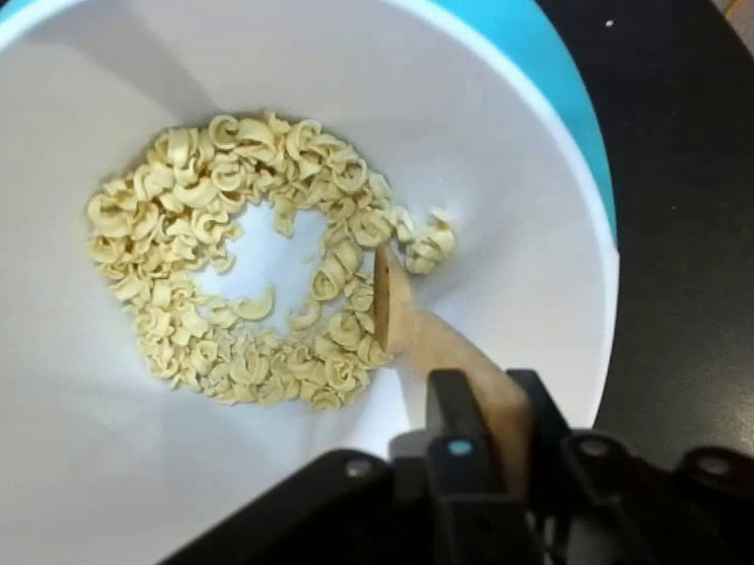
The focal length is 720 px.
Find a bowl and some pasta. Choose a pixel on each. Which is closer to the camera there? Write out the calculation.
Bowl: pixel (9, 325), depth: about 34.9 cm
Pasta: pixel (188, 198), depth: about 39.0 cm
Compare the depths: 34.9 < 39.0
Closer to the camera: bowl
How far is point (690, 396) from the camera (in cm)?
46.9
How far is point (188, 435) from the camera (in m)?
0.424
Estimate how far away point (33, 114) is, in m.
0.298
